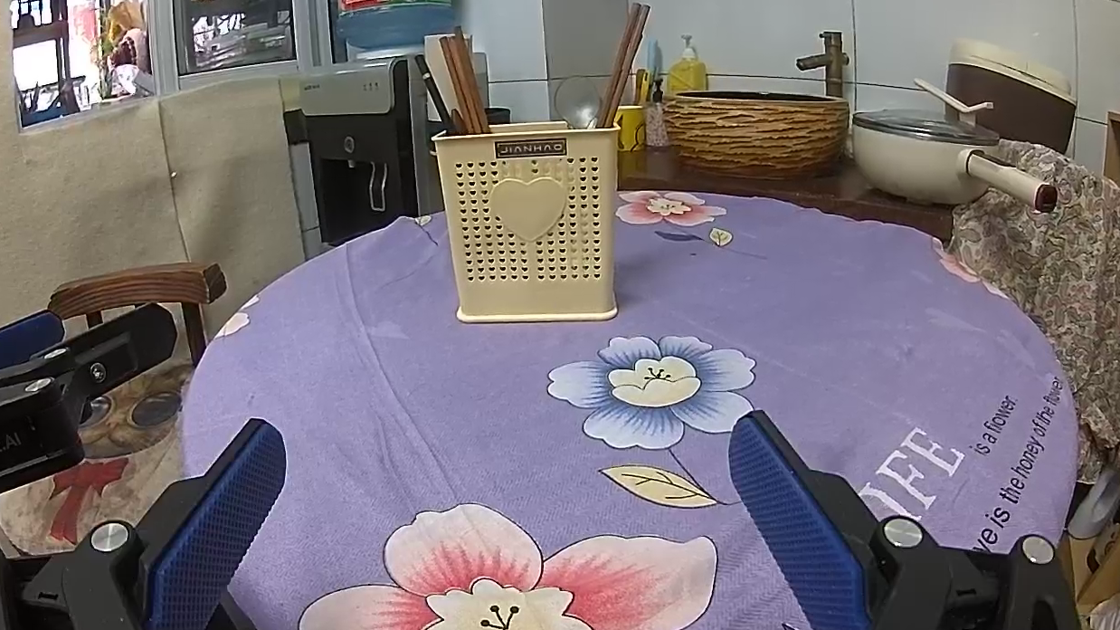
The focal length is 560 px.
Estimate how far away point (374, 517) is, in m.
0.251
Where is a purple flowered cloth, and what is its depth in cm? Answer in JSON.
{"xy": [511, 567], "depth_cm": 21.7}
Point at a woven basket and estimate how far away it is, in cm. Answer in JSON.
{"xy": [768, 134], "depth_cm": 85.6}
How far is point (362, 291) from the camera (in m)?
0.539
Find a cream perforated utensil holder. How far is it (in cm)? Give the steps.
Location: (526, 192)
Opposite edges: (447, 221), (612, 221)
Apparent span = 612 − 447 = 165 px
True span ≈ 12.9 cm
Distance from the camera = focal length × true span / apparent span = 560 × 12.9 / 165 = 43.8 cm
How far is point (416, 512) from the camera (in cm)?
25.4
